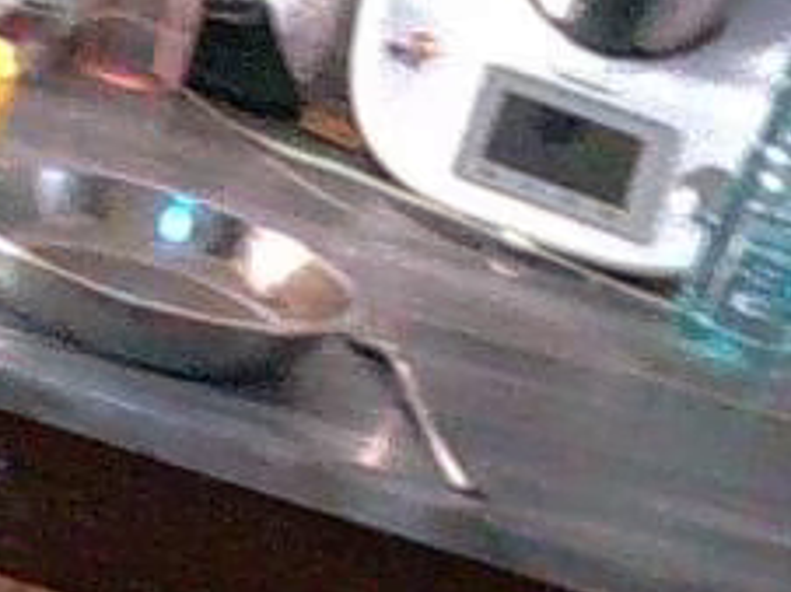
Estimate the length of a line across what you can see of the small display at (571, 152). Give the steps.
True span ≈ 9.0 cm
Edge pixels: (494, 125), (633, 174)
Span in pixels = √((633 - 494)² + (174 - 125)²) = 147 px
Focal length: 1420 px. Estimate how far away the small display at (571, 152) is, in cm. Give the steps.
Depth = focal length × true span / span in pixels = 1420 × 9.0 / 147 = 86.9 cm
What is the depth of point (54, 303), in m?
0.485
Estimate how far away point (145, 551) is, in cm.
51.1
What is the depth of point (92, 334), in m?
0.487
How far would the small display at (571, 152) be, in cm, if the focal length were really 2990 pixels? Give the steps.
Depth = focal length × true span / span in pixels = 2990 × 9.0 / 147 = 183.1 cm
